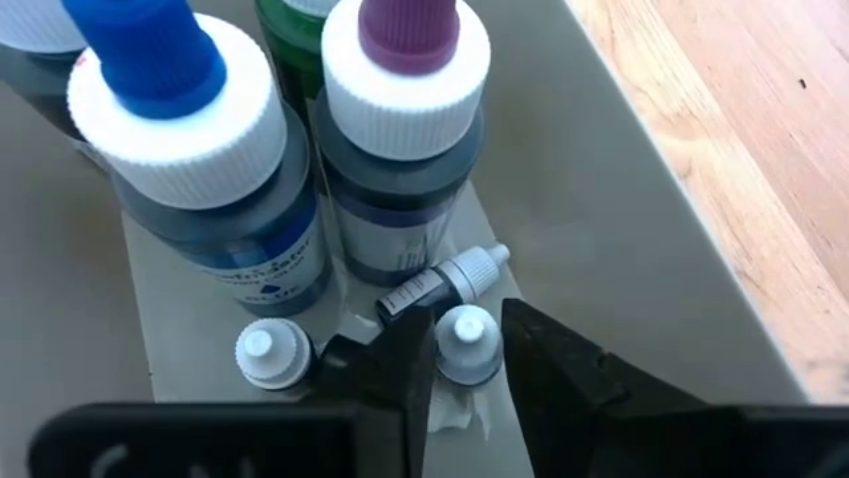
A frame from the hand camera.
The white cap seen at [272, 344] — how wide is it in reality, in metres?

0.018

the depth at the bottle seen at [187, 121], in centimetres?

5.8

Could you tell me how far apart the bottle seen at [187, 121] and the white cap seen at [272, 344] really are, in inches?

2.4

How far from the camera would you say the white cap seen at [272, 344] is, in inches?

4.0

